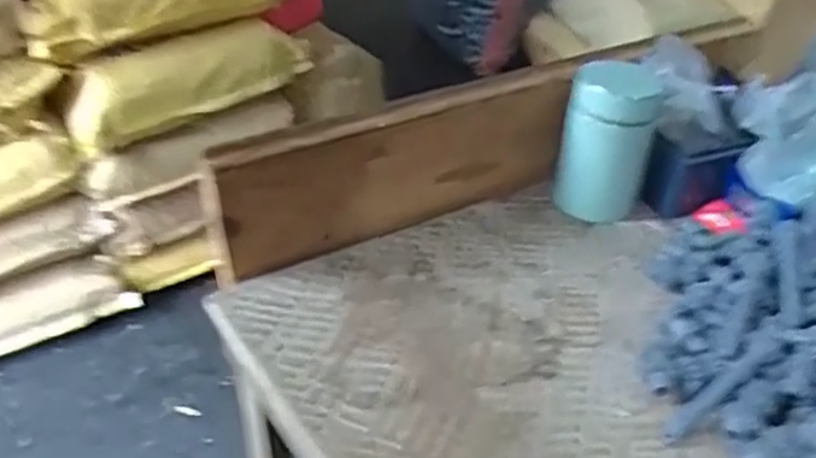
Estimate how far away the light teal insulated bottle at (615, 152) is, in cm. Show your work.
Edges: (622, 60), (586, 223)
Actual size ~ 13.3 cm
Size in the image = sqrt((622 - 586)**2 + (223 - 60)**2) = 167 px
Focal length ~ 800 px
Distance from the camera = focal length * actual size / size in the image = 800 * 13.3 / 167 = 63.7 cm
